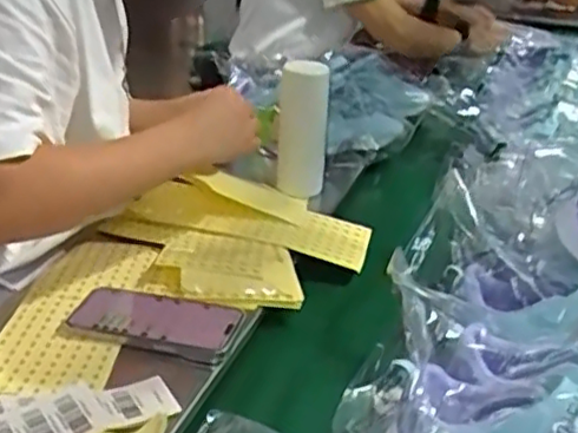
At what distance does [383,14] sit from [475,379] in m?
0.980

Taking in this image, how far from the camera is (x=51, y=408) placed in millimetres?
567

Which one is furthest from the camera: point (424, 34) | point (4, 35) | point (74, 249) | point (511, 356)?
point (424, 34)

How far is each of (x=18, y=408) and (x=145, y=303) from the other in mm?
200

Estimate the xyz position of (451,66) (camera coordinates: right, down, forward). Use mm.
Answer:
(305, -281, 1447)

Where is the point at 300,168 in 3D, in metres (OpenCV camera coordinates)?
(0.015, -0.065, 1.020)

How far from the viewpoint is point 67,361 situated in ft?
2.198

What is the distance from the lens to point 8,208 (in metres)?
0.669

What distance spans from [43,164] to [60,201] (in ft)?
0.126

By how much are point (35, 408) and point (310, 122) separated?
55.1cm

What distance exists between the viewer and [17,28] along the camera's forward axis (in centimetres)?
68.2

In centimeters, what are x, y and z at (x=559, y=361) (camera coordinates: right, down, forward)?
(21.2, 11.4, 60.1)

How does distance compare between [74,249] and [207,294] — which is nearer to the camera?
[207,294]

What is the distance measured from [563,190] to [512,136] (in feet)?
1.167

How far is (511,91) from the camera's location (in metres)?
1.340

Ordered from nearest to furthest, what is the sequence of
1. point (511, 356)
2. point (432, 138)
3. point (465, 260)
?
point (511, 356) < point (465, 260) < point (432, 138)

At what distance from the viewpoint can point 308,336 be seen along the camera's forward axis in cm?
77.9

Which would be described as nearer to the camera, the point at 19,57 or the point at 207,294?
the point at 19,57

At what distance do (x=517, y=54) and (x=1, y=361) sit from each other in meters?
1.230

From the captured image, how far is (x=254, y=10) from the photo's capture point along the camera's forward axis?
62.41 inches

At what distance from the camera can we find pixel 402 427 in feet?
1.828

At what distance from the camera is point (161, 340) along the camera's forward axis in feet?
2.216

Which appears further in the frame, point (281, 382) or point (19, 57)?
point (281, 382)
